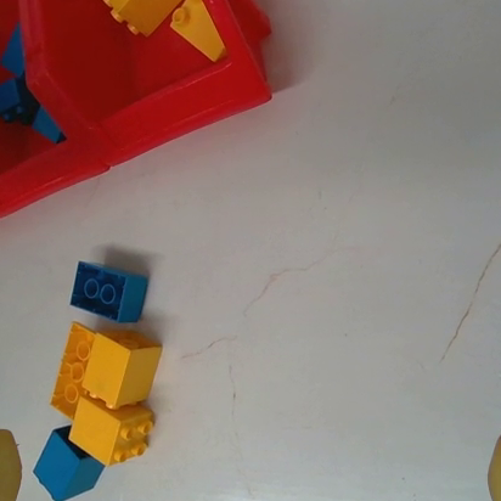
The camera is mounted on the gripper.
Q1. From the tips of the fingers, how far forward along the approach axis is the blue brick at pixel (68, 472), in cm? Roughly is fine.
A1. approx. 15 cm

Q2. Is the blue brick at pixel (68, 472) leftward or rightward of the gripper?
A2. left

